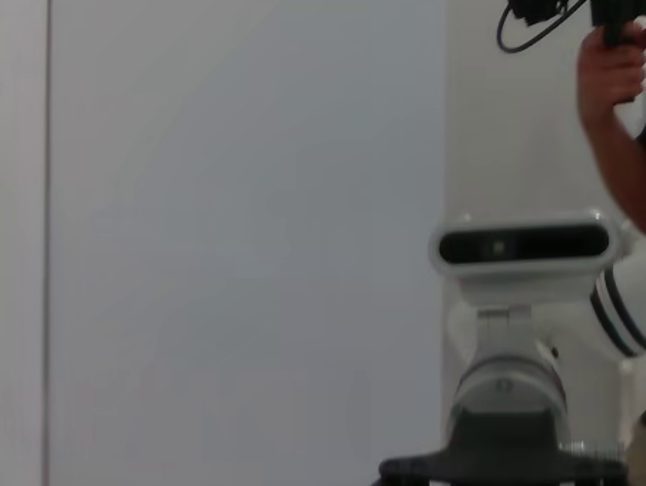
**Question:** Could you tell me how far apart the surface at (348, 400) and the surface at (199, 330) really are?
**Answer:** About 157 millimetres.

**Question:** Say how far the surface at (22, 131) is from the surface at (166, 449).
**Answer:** About 324 millimetres.

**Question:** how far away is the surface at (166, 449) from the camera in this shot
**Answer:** About 843 millimetres.

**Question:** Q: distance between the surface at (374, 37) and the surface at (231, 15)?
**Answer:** About 136 millimetres.

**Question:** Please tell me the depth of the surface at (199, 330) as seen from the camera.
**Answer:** About 838 millimetres.

